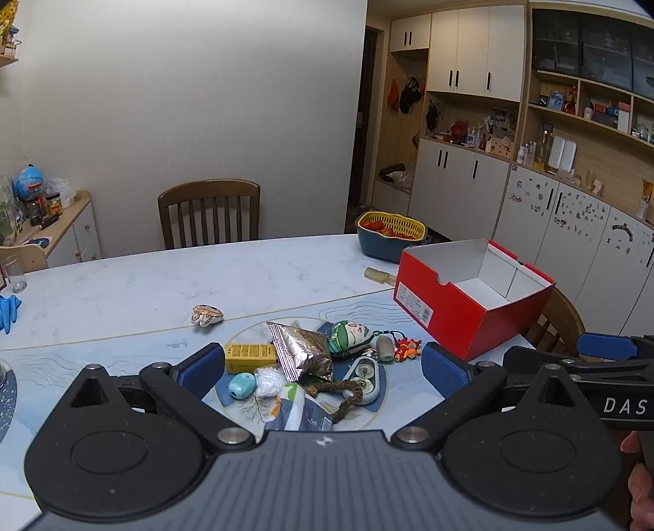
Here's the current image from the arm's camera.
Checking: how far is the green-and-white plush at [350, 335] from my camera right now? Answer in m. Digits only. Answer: 0.433
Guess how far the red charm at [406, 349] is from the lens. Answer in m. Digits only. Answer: 0.454
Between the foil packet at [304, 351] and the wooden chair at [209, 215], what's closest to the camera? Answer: foil packet
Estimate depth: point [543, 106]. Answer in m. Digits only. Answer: 1.474
